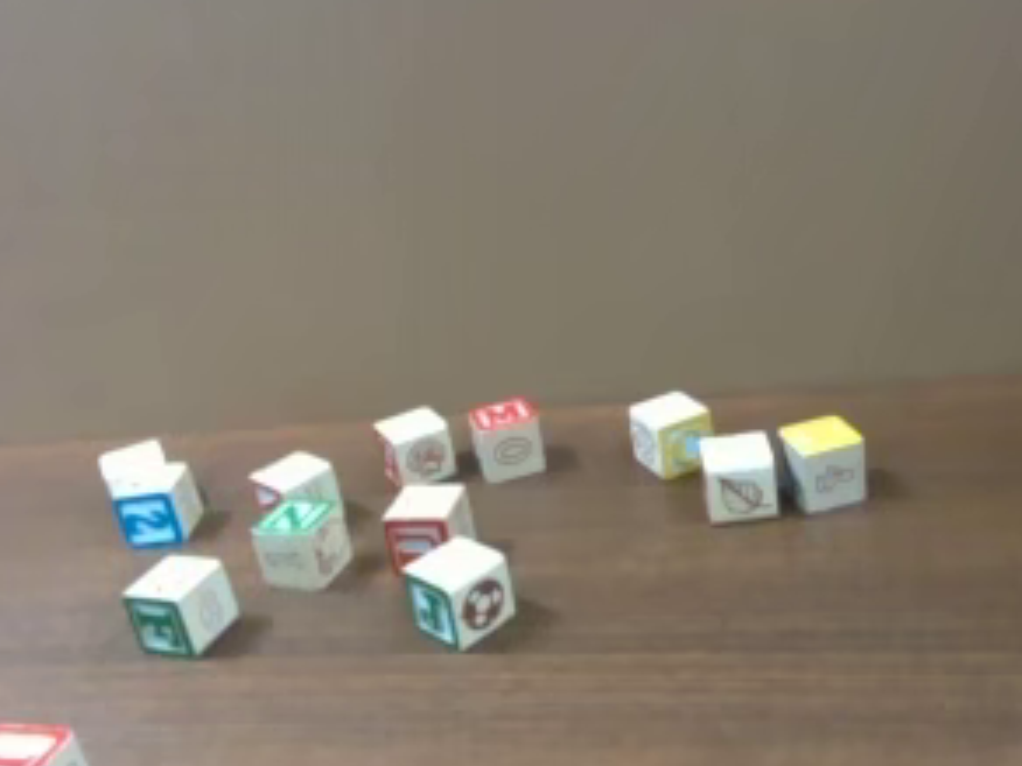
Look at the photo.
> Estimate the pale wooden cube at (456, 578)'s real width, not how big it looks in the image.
Approx. 43 mm.
